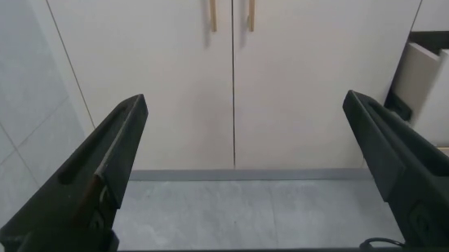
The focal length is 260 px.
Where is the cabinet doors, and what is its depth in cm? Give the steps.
Location: (228, 37)
Edge pixels: (73, 67), (232, 65)
Size in the image = √((232 − 73)² + (67 − 65)²) = 159 px
Actual size ≈ 38.6 cm
Distance = focal length × actual size ÷ size in the image = 260 × 38.6 ÷ 159 = 63.1 cm
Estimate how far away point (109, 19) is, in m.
0.573
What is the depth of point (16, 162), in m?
0.515
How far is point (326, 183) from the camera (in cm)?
93.3
